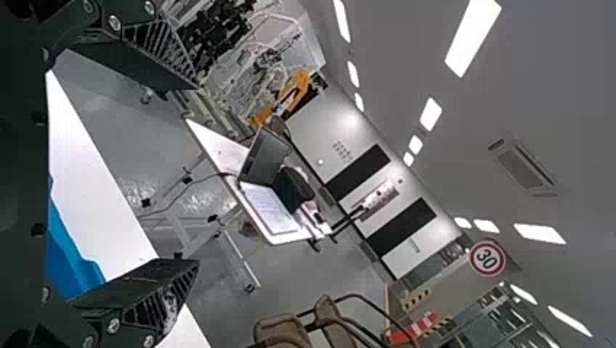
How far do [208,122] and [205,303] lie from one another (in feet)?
8.895

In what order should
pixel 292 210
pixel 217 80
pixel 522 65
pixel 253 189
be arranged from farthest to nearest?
1. pixel 217 80
2. pixel 522 65
3. pixel 292 210
4. pixel 253 189

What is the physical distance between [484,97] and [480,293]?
17.213ft

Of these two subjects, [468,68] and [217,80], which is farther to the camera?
[217,80]

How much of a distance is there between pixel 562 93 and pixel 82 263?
125.10 inches

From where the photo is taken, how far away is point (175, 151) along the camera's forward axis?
2750 millimetres

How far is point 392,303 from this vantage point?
716.2 centimetres

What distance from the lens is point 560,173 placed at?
323.2 centimetres

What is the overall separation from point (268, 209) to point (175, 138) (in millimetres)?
2076

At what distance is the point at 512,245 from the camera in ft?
20.405

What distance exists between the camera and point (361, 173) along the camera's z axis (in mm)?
9057

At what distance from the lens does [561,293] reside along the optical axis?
565.7 centimetres

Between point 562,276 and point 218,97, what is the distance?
6268 mm

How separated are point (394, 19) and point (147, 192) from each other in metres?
3.602

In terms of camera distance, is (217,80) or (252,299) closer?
(252,299)

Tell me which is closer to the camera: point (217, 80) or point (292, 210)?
point (292, 210)

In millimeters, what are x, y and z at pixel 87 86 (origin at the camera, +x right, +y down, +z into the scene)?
(-1624, -625, 2257)

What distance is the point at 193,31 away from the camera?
2966mm

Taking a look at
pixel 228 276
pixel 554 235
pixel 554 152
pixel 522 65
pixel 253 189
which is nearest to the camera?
pixel 253 189

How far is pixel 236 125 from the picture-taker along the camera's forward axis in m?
5.182

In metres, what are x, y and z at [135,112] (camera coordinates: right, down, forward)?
(-1.474, -0.503, 2.610)

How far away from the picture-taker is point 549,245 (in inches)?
184.27

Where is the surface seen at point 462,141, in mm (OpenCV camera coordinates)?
(2290, -479, 4809)
